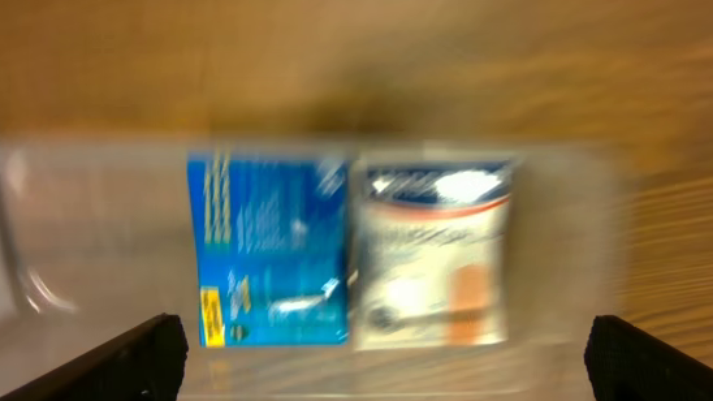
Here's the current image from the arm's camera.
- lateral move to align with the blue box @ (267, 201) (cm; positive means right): -5.9
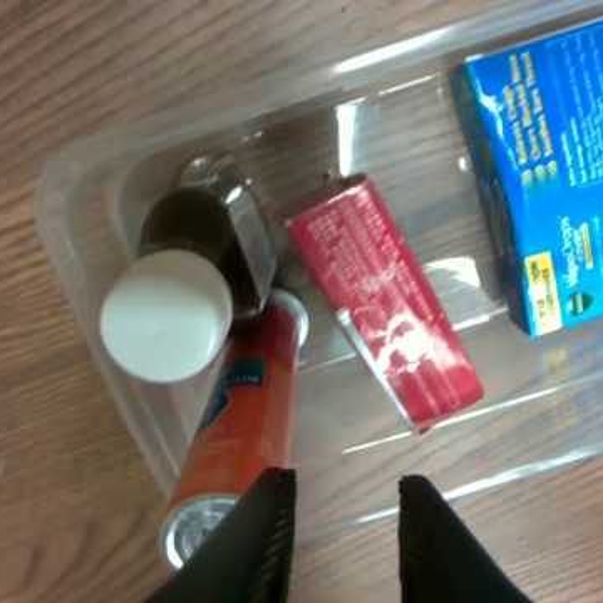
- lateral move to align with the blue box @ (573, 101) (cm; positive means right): 8.5
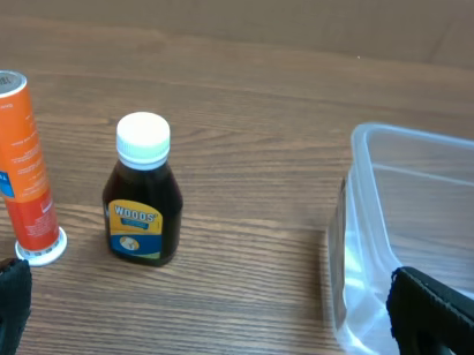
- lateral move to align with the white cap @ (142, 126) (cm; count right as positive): -3.6
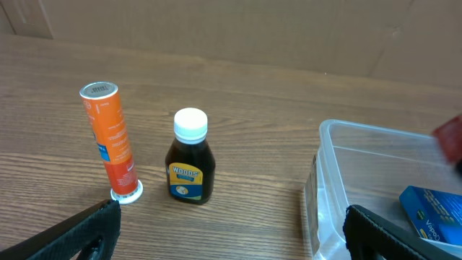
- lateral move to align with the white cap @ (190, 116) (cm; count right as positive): -3.6
